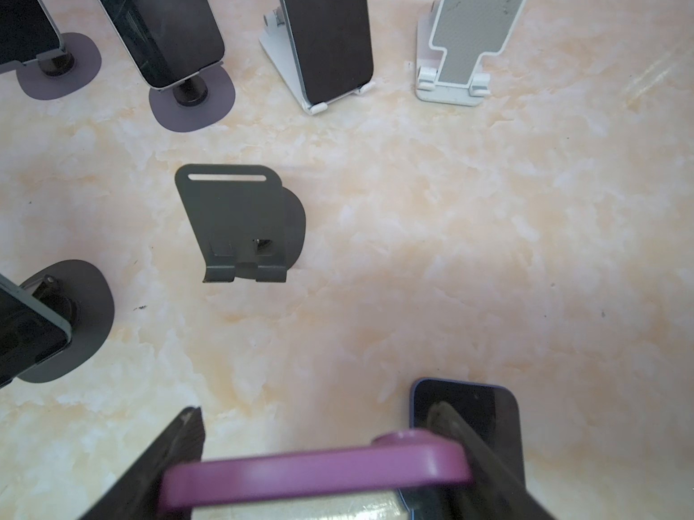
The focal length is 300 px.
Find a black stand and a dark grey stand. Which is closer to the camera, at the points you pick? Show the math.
Black stand: at (248, 216), depth ≈ 17.1 cm
Dark grey stand: at (50, 79), depth ≈ 30.9 cm
Depths: 17.1 < 30.9
Closer: black stand
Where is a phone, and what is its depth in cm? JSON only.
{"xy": [325, 8], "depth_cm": 23.8}
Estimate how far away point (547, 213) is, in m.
0.261
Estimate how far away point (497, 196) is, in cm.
26.6
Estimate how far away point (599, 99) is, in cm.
30.1
